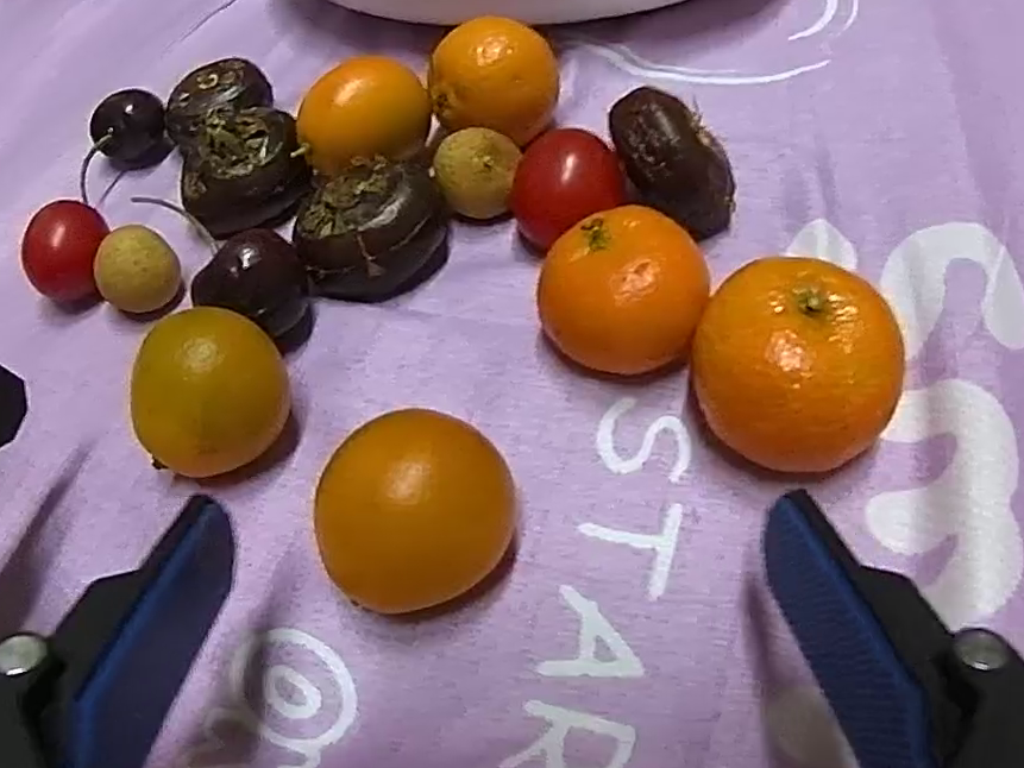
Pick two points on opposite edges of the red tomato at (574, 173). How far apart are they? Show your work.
Physical size: about 3.0 cm
Edge pixels: (513, 211), (613, 150)
Size in pixels = sqrt((613 - 513)^2 + (211 - 150)^2) = 117 px
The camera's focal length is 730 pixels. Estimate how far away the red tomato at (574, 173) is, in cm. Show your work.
Distance = focal length * physical size / size in pixels = 730 * 3.0 / 117 = 18.7 cm
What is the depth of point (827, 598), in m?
0.087
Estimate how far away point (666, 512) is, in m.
0.141
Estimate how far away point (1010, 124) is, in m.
0.206
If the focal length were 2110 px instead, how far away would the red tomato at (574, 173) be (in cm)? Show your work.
Distance = focal length * physical size / size in pixels = 2110 * 3.0 / 117 = 54.1 cm
